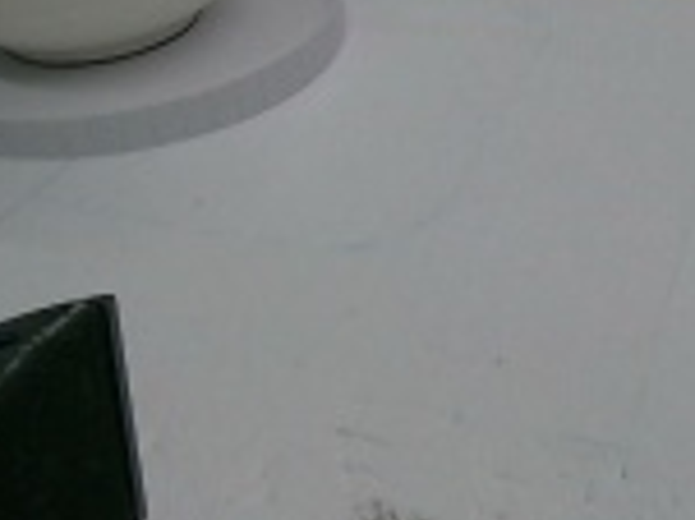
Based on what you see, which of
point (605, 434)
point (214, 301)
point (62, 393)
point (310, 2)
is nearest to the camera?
point (62, 393)

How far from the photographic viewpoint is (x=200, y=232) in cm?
30.7

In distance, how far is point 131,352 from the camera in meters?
0.268

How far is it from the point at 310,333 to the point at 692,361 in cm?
9.8

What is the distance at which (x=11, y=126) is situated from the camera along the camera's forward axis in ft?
1.143

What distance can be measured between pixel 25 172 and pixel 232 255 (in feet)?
0.301

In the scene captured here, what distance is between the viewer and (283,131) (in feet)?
1.145

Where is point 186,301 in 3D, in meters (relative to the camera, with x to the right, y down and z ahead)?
(-0.042, 0.011, 0.281)

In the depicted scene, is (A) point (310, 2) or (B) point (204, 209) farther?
(A) point (310, 2)

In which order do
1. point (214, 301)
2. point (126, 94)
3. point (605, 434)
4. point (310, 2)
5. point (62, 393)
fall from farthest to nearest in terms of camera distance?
point (310, 2), point (126, 94), point (214, 301), point (605, 434), point (62, 393)

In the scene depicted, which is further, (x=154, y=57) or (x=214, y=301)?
(x=154, y=57)

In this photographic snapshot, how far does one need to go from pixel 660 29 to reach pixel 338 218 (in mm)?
164

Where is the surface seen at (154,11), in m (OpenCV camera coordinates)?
(-0.063, -0.084, 0.354)

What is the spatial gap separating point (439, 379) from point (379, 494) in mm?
37

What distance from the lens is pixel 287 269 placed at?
0.286m

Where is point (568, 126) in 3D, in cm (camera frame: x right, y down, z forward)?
(7.4, -4.5, 32.9)

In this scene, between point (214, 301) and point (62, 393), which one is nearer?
point (62, 393)

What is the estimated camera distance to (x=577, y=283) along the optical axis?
26.5 centimetres

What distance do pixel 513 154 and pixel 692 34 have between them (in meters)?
0.108

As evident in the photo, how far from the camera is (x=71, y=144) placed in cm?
34.7

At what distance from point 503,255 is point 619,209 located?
0.040m

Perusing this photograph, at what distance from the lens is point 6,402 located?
2.98 inches

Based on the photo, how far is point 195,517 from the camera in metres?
0.221
